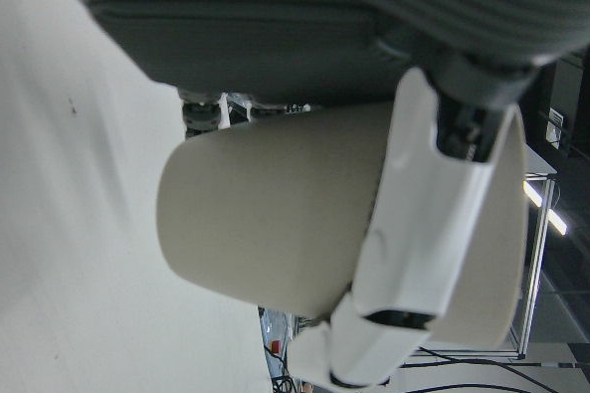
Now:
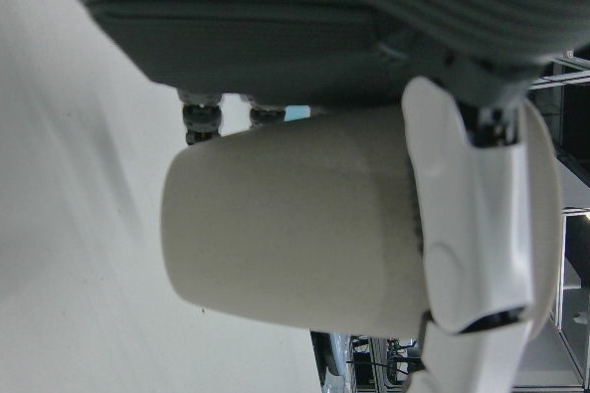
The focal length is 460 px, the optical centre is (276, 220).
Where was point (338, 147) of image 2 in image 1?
moved
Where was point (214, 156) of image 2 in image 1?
moved
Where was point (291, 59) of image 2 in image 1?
on the gripper
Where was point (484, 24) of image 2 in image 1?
on the gripper
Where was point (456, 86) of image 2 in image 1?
on the gripper
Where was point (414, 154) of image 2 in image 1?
moved
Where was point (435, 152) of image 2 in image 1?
moved
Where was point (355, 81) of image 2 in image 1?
on the gripper
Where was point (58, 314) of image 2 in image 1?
out of view
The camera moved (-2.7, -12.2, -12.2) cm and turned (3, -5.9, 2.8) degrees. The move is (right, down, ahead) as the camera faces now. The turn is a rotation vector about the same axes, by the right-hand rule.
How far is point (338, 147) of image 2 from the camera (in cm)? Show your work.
Match in image 1: it moved, so can't triangulate
Depth ≈ 11.2 cm
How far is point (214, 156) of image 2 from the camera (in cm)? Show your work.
Match in image 1: it moved, so can't triangulate
Depth ≈ 13.3 cm
